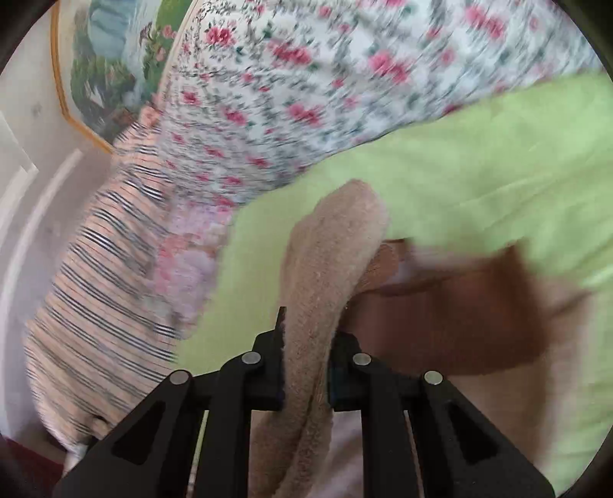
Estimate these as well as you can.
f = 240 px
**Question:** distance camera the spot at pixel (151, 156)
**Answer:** 59.9 cm

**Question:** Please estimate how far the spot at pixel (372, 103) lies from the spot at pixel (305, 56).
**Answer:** 10.4 cm

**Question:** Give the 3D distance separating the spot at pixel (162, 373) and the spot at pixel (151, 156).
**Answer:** 68.2 cm

